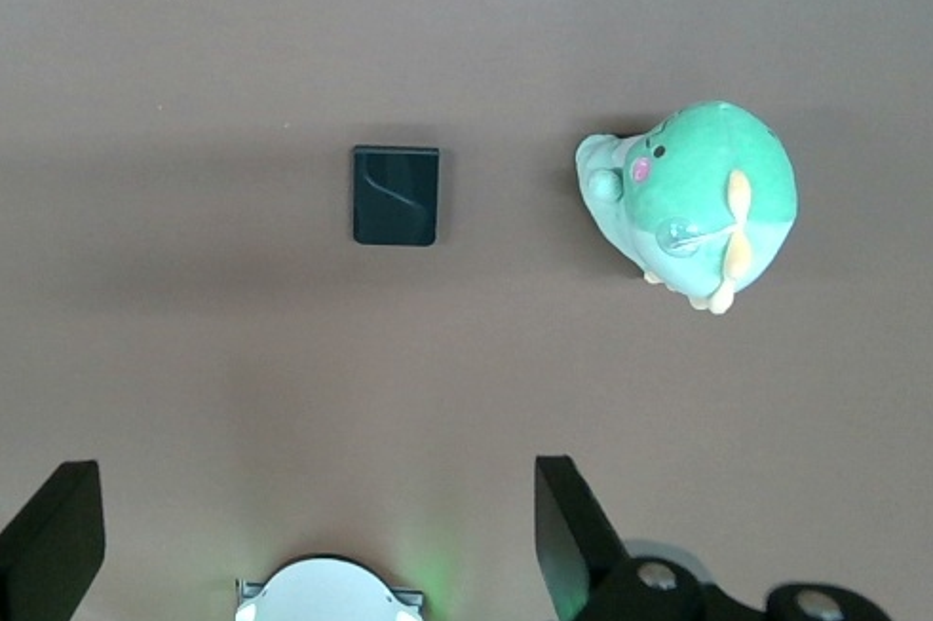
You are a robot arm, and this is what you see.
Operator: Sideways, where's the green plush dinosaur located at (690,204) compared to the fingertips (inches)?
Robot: Right by 8.2 inches.
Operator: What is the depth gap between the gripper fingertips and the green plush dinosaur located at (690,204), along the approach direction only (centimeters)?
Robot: 28.0 centimeters.
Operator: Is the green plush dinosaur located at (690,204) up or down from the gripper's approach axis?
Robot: Up.
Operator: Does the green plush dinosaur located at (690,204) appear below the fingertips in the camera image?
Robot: No.
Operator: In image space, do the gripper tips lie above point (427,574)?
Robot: Yes.
